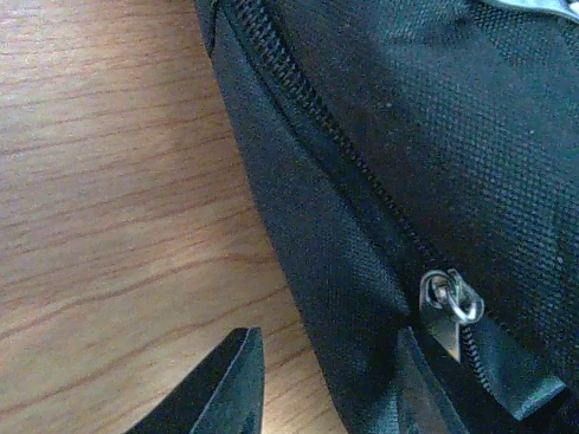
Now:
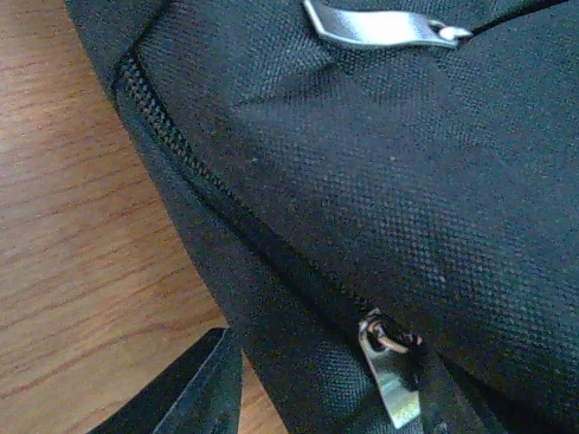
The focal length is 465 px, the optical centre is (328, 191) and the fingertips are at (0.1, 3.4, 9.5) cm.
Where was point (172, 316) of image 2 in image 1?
[250, 249]
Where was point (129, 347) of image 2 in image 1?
[208, 272]
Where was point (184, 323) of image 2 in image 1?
[261, 258]
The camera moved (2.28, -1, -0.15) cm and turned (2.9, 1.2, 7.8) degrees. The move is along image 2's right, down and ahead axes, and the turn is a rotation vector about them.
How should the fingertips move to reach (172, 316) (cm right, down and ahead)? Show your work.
In image 1: (250, 249)
Lens distortion: small
Without the rotation = (250, 249) rotated by (-2.9, -1.2, -7.8) degrees = (250, 284)
Shift in x = 250 - 172 = 78 px
Pixels from centre = 250 - 328 = -78 px
Depth = (focal length · move right - pixels from centre · move ahead) / shift = (465 · 2.28 - (-78) · (-0.15)) / 78 = (1060.2 - 11.7) / 78 = 1048.5 / 78 = 13.4 cm
Right of the camera = (x - centre x) · depth / focal length = (172 - 328) · 13.4 / 465 = -4.5 cm
Down from the camera = (y - centre y) · depth / focal length = (316 - 191) · 13.4 / 465 = 3.6 cm
From the fingertips = (right, down, depth) - fingertips = (-4.5, 3.6, 13.4) - (0.1, 3.4, 9.5) = (-4.6, 0.2, 3.9) cm
If I closed now, would that point be between the fingertips? no
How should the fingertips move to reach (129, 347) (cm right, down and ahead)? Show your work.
In image 1: (208, 272)
Lens distortion: small
Without the rotation = (208, 272) rotated by (-2.9, -1.2, -7.8) degrees = (210, 313)
Shift in x = 210 - 129 = 81 px
Pixels from centre = 210 - 328 = -118 px
Depth = (focal length · move right - pixels from centre · move ahead) / shift = (465 · 2.28 - (-118) · (-0.15)) / 81 = (1060.2 - 17.7) / 81 = 1042.5 / 81 = 12.9 cm
Right of the camera = (x - centre x) · depth / focal length = (129 - 328) · 12.9 / 465 = -5.5 cm
Down from the camera = (y - centre y) · depth / focal length = (347 - 191) · 12.9 / 465 = 4.3 cm
From the fingertips = (right, down, depth) - fingertips = (-5.5, 4.3, 12.9) - (0.1, 3.4, 9.5) = (-5.6, 0.9, 3.4) cm
If I closed now, would that point be between the fingertips? no
